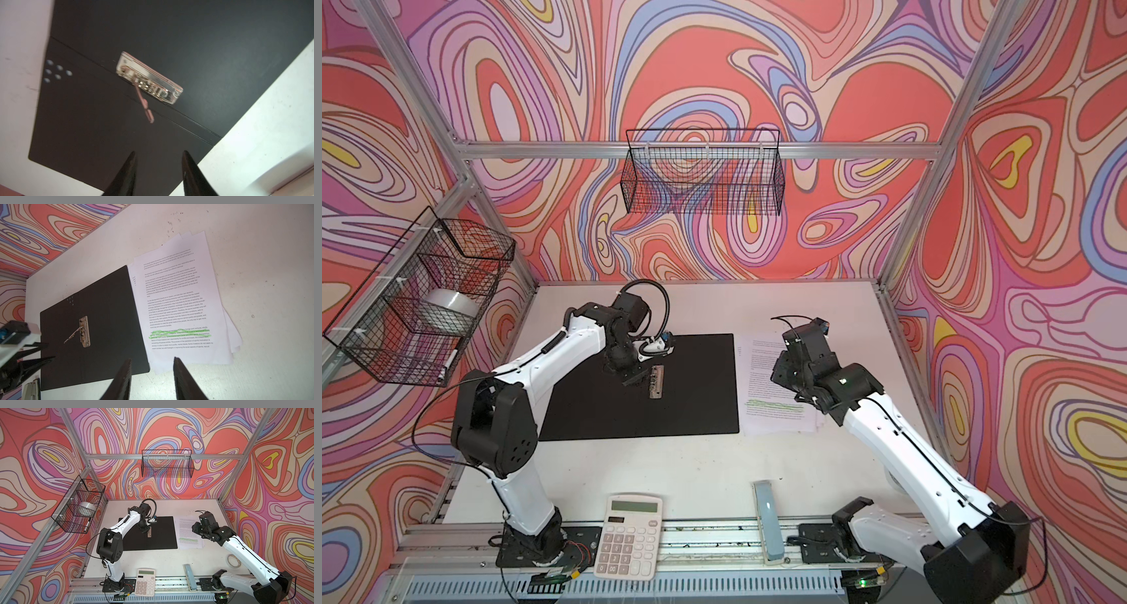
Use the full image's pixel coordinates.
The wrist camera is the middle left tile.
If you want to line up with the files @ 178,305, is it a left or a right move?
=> Confirmed: right.
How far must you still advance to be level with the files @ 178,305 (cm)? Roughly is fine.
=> The files @ 178,305 is 19 centimetres ahead.
